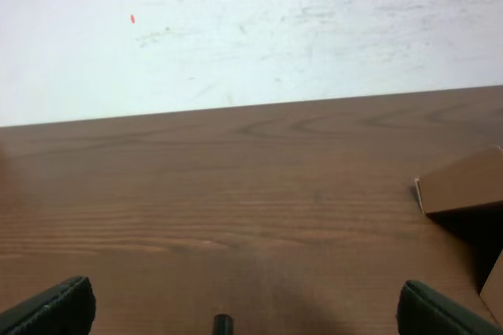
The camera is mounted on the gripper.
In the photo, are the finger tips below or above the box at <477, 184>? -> below
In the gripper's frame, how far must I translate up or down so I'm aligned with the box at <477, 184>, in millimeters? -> down by 36 millimeters
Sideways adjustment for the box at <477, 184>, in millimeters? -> right by 176 millimeters
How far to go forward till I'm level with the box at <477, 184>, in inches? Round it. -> 6 inches
